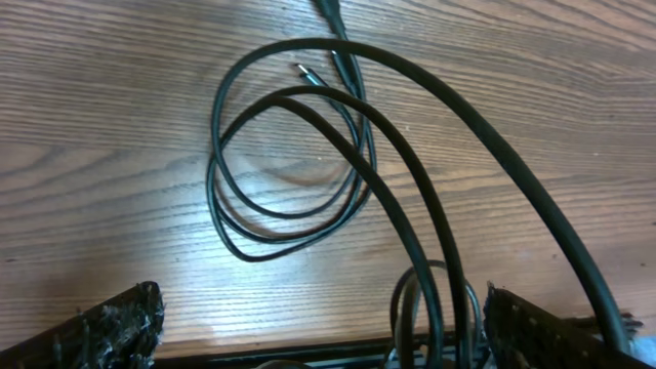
- Euclidean the point at (468, 73)–the point at (178, 82) (millimetres): 195
- Euclidean the point at (262, 209)–the point at (293, 55) (millimetres): 112
- Euclidean the point at (96, 178)–the point at (295, 218) (millimetres): 137
- the point at (96, 178) distance from lens (millimetres): 213
- the point at (178, 82) range from camera (millimetres): 198
